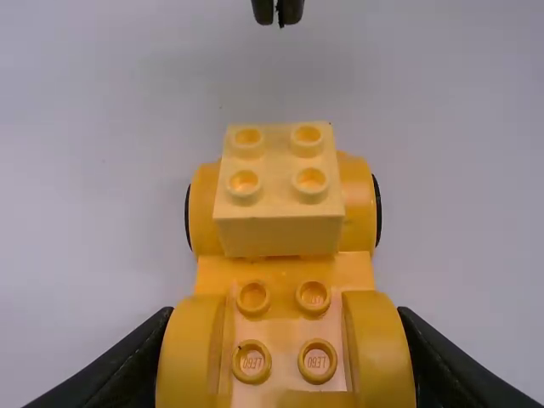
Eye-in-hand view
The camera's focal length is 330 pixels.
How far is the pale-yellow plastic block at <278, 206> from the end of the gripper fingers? About 37 millimeters.
